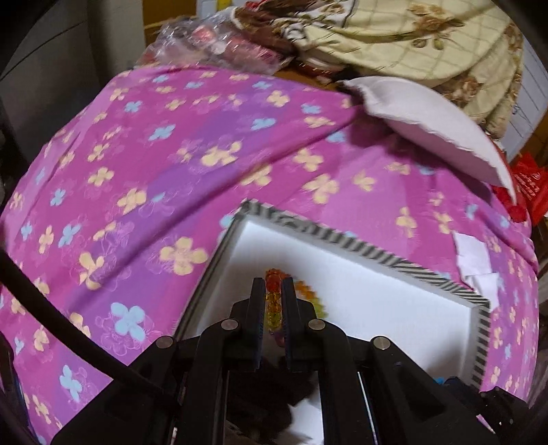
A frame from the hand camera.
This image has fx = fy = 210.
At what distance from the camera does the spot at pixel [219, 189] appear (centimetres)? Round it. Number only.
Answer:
20
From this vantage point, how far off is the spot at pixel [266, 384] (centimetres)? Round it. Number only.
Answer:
12
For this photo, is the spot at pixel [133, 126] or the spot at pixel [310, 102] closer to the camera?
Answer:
spot at pixel [133, 126]
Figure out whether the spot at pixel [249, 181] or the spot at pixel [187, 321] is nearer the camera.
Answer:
spot at pixel [187, 321]
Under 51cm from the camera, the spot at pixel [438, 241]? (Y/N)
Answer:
Y.
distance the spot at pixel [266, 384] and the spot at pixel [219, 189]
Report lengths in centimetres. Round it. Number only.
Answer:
18
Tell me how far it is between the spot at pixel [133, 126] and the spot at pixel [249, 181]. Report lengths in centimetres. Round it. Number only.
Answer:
24
